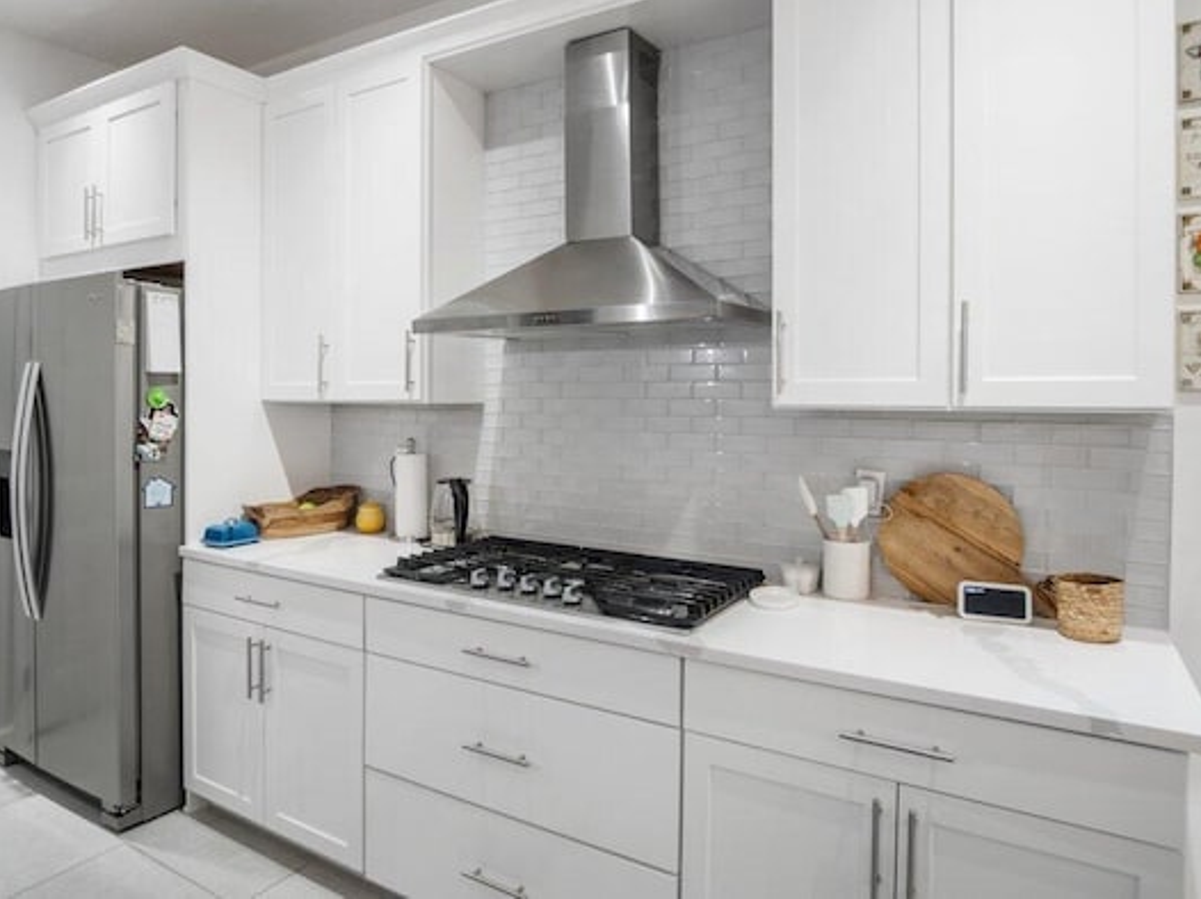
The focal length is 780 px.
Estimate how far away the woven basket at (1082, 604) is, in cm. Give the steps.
Endpoints: (1038, 590), (1124, 590)
True span ~ 19.0 cm
Apparent span = 1124 - 1038 = 86 px
Distance = focal length * true span / apparent span = 780 * 19.0 / 86 = 172.3 cm
